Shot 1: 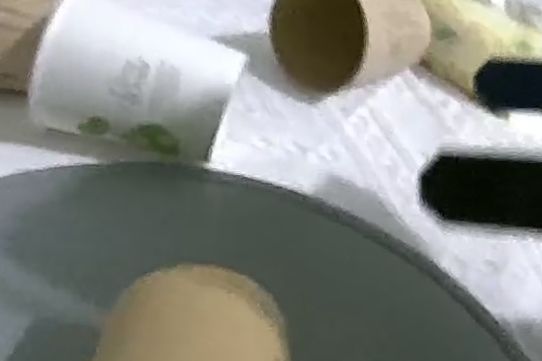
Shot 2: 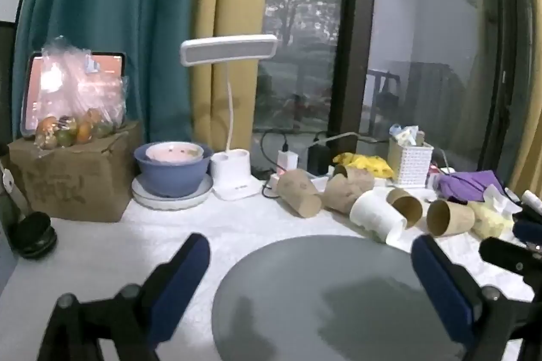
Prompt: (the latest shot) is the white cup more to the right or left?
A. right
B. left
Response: A

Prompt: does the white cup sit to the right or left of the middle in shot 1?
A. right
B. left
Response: B

